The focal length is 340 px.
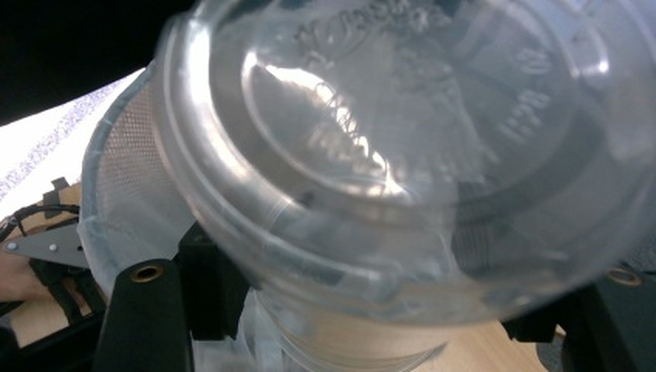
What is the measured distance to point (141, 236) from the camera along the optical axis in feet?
0.702

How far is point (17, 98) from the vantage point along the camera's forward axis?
3.403 feet

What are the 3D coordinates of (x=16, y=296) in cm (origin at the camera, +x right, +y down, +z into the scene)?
(-33.7, 11.9, 36.3)

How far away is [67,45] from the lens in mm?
1003

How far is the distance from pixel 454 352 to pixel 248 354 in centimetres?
33.4

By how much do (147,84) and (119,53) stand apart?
1102 mm

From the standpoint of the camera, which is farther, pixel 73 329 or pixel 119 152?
pixel 73 329

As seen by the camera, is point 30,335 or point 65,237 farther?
point 30,335

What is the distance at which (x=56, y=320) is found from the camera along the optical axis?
1.324ft

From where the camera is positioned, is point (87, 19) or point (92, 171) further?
point (87, 19)

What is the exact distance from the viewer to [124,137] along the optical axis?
221mm

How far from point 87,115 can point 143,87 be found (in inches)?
47.32

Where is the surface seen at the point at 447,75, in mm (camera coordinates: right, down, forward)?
(50, -46, 139)

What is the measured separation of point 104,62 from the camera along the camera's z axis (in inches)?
43.41

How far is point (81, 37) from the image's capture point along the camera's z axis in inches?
39.72

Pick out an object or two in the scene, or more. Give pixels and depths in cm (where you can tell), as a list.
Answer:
- cup [403, 155]
- bin [124, 177]: 21.8 cm

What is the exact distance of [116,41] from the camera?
1065 millimetres

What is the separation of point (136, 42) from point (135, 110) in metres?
1.094
